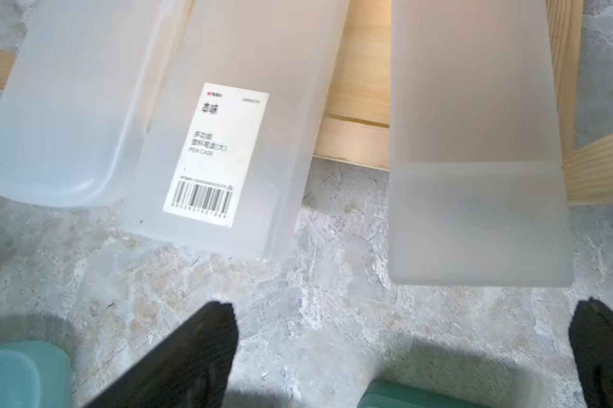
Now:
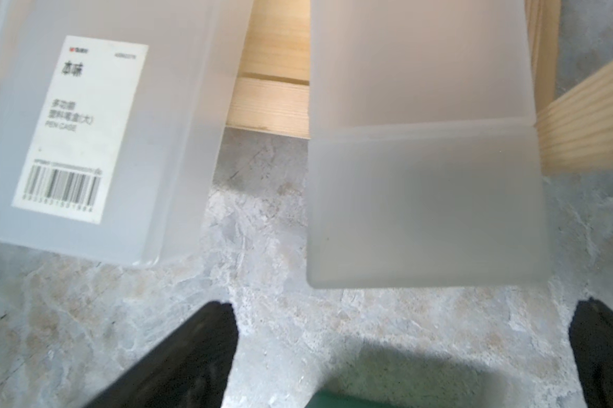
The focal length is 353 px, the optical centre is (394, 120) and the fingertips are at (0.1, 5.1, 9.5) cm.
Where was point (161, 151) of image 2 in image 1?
[278, 174]
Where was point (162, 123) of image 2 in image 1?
[277, 152]
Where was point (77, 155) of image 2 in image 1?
[214, 175]
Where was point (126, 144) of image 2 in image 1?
[252, 168]
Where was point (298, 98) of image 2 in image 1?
[369, 135]
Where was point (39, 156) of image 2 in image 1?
[184, 174]
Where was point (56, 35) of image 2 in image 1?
[197, 82]
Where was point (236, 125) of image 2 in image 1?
[320, 155]
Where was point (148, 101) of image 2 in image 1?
[267, 135]
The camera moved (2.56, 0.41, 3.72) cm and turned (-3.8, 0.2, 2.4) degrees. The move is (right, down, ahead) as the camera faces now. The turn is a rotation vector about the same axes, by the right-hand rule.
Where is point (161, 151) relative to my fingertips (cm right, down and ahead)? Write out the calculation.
Same point in image 1: (278, 174)
Lens distortion: small
With the camera's turn undone = (278, 174) rotated by (3.8, -0.2, -2.4) degrees = (279, 155)
Parallax in x = 279 − 161 = 118 px
Pixels from centre = 279 − 394 = -115 px
Depth = (focal length × move right − pixels from centre × move ahead) / parallax = (353 × 2.56 − (-115) × 3.72) / 118 = (903.68 − (-427.8)) / 118 = 1331.48 / 118 = 11.3 cm
Right of the camera = (x − centre x) × depth / focal length = (161 − 394) × 11.3 / 353 = -7.5 cm
Down from the camera = (y − centre y) × depth / focal length = (151 − 120) × 11.3 / 353 = 1.0 cm
From the fingertips = (right, down, depth) − fingertips = (-7.5, 1.0, 11.3) − (0.1, 5.1, 9.5) = (-7.6, -4.1, 1.8) cm
Between the fingers? no
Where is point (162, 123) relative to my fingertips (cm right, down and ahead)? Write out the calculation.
Same point in image 1: (277, 152)
Lens distortion: small
With the camera's turn undone = (277, 152) rotated by (3.8, -0.2, -2.4) degrees = (277, 133)
Parallax in x = 277 − 162 = 115 px
Pixels from centre = 277 − 394 = -117 px
Depth = (focal length × move right − pixels from centre × move ahead) / parallax = (353 × 2.56 − (-117) × 3.72) / 115 = (903.68 − (-435.24)) / 115 = 1338.92 / 115 = 11.6 cm
Right of the camera = (x − centre x) × depth / focal length = (162 − 394) × 11.6 / 353 = -7.6 cm
Down from the camera = (y − centre y) × depth / focal length = (123 − 120) × 11.6 / 353 = 0.1 cm
From the fingertips = (right, down, depth) − fingertips = (-7.6, 0.1, 11.6) − (0.1, 5.1, 9.5) = (-7.7, -5.0, 2.1) cm
Between the fingers? no
